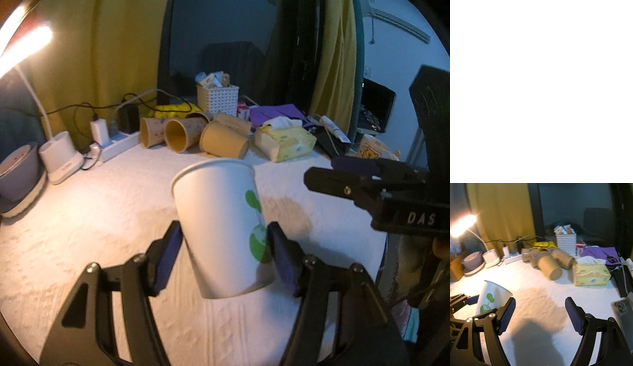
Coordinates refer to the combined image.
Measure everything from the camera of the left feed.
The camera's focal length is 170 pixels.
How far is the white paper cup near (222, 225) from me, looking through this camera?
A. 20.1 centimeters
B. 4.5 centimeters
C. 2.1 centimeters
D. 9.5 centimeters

D

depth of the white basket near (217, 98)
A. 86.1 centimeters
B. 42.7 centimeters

B

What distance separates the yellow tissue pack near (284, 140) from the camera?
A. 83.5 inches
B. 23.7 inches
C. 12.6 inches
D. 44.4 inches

C

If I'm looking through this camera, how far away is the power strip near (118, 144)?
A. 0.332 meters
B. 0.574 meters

A

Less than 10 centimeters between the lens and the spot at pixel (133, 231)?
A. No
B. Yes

A

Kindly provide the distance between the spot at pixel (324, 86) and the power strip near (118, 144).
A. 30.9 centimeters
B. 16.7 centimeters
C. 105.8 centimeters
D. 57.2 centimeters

C

